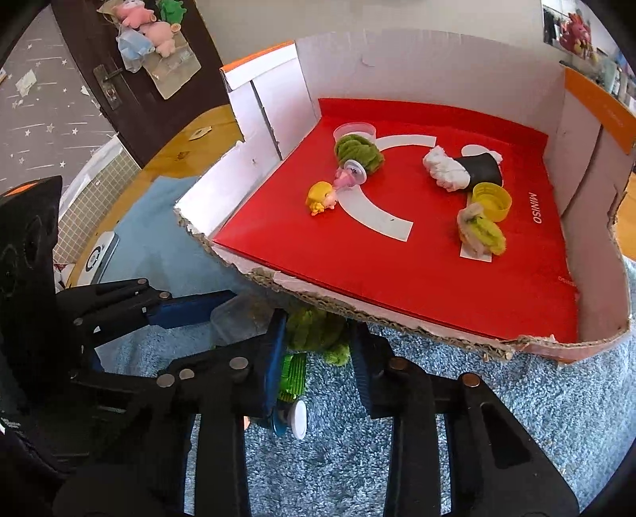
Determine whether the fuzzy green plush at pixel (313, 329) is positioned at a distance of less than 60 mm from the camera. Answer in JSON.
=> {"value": false}
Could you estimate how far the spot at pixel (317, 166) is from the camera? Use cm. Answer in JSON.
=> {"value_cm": 21.1}
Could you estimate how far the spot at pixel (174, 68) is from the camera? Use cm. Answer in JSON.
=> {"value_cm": 84.5}
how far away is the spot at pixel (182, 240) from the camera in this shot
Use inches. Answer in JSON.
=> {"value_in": 8.3}
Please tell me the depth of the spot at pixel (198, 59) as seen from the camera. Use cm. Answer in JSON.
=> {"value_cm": 95.6}
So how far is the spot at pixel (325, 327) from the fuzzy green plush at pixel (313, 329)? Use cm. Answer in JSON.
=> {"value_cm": 0.6}
